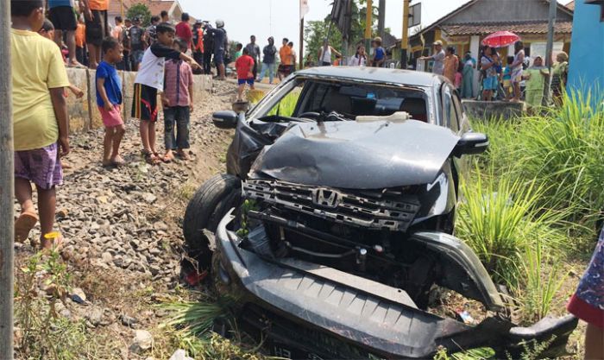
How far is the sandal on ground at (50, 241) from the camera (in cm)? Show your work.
Endpoints: (41, 240), (63, 240)
Physical span: about 14.5 cm
Apparent span = 63 - 41 = 22 px
Focal length: about 530 px
Depth = focal length * physical span / apparent span = 530 * 14.5 / 22 = 349.3 cm
